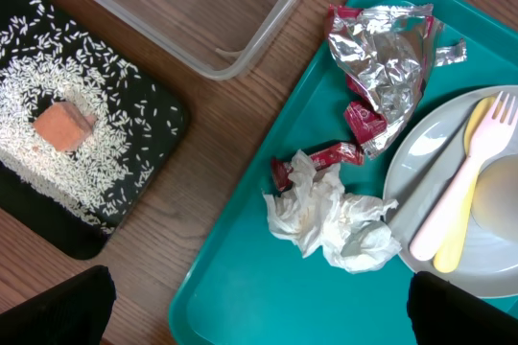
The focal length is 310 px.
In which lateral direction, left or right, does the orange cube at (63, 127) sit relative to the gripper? left
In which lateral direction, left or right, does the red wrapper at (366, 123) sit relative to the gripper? right
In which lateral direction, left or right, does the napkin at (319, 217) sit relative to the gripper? right
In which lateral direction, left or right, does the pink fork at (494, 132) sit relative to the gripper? right
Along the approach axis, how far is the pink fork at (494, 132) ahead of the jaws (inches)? 6.6 inches
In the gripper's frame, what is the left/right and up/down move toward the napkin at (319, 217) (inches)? right: 1.9 inches, then down: 2.7 inches
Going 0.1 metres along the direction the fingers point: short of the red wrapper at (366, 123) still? yes
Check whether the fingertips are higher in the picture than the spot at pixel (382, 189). no
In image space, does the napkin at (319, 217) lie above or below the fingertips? above
